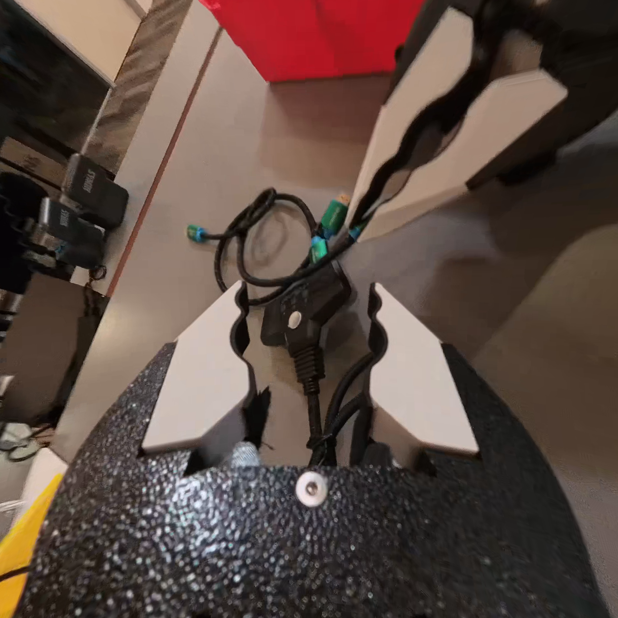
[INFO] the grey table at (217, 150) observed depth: 37.7 cm.
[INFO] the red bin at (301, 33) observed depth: 26.2 cm.
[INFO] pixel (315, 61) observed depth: 28.9 cm.
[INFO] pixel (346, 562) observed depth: 4.1 cm.
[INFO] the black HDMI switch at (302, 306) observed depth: 20.3 cm.
